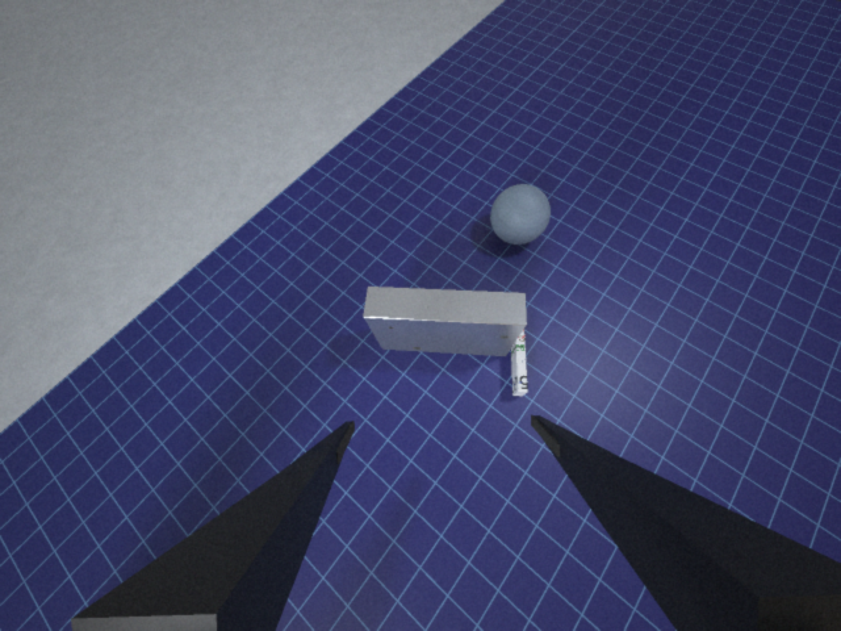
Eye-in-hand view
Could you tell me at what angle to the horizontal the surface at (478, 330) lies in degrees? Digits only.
90
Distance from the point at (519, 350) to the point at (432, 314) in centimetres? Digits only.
9.3
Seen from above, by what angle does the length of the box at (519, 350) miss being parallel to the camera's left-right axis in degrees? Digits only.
86
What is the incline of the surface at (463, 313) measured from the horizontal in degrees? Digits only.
0
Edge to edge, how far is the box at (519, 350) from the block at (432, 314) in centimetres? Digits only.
0.4
